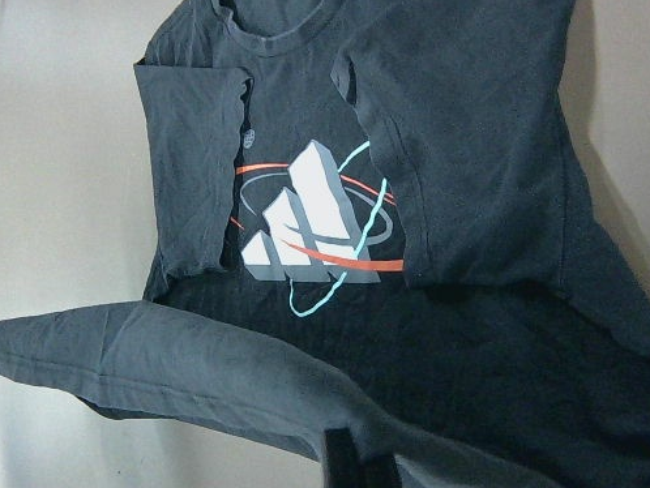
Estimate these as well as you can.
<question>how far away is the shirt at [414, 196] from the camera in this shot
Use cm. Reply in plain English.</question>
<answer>Roughly 40.0 centimetres from the viewpoint.</answer>
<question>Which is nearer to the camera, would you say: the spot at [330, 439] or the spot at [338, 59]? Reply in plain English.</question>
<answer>The spot at [330, 439] is in front.</answer>
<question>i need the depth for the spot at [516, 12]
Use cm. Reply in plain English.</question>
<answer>Close to 35.8 centimetres.</answer>
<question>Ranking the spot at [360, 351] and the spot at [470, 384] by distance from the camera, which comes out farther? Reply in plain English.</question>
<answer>The spot at [360, 351].</answer>
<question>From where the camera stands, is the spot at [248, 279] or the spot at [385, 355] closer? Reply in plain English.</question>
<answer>The closer one is the spot at [385, 355].</answer>
